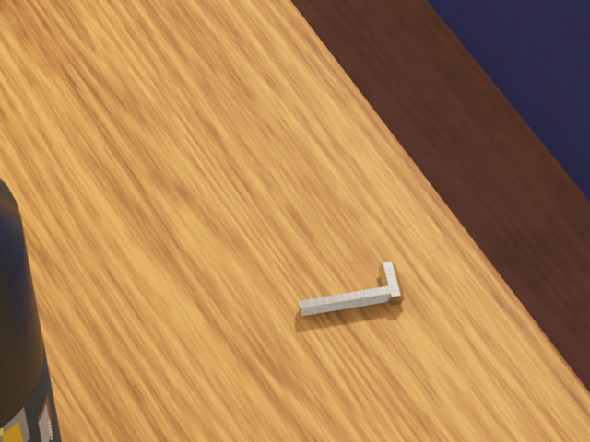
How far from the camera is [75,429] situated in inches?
43.37

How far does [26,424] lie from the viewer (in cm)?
93.5

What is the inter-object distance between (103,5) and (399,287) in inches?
9.31

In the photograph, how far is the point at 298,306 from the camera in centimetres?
113.7

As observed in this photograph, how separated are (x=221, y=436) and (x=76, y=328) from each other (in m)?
0.091

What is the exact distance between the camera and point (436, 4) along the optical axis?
2043 millimetres

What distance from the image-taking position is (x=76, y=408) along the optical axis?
1.108 meters

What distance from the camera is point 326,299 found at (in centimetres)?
113.3

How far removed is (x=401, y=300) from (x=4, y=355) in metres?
0.292

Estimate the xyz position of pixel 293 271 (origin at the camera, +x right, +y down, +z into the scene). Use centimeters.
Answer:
(-0.1, 2.4, 115.2)

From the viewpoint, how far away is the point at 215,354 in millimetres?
1124

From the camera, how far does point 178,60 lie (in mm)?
1232

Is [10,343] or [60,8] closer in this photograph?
[10,343]

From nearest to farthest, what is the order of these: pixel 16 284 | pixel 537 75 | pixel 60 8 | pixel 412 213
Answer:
pixel 16 284, pixel 412 213, pixel 60 8, pixel 537 75

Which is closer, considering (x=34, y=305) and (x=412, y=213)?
(x=34, y=305)

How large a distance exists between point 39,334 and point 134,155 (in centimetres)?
28.1

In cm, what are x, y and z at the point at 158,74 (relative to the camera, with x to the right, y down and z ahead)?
(-6.9, -7.4, 122.7)

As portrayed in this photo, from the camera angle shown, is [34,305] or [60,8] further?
[60,8]

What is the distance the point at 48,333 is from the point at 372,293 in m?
0.152

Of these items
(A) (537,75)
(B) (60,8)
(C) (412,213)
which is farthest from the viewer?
(A) (537,75)

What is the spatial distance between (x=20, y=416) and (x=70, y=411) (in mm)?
181

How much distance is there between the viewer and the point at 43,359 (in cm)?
93.9

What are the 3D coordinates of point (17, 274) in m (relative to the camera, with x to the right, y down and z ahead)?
(-0.100, 0.019, 0.876)
